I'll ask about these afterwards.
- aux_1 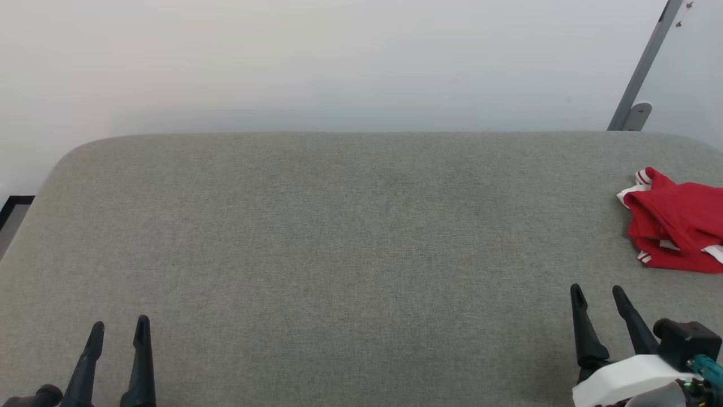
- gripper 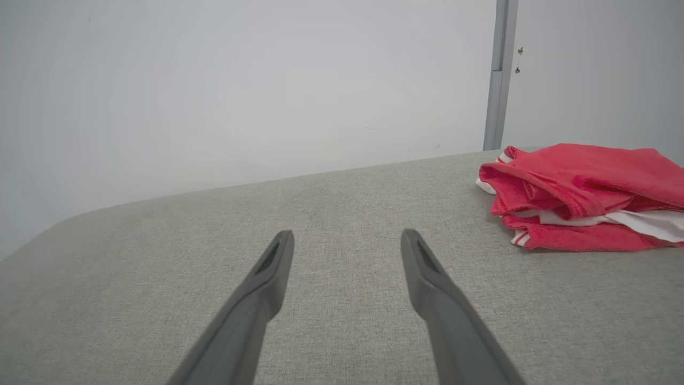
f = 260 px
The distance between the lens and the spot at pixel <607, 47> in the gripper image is 0.566 metres.
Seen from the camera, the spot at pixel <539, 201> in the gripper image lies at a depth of 0.240 metres.
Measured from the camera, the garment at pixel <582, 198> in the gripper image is 0.207 metres away.
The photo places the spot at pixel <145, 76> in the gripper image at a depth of 0.551 metres.
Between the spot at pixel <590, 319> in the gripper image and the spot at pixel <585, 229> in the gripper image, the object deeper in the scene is the spot at pixel <585, 229> in the gripper image.
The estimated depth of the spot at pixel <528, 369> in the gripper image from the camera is 0.165 metres.
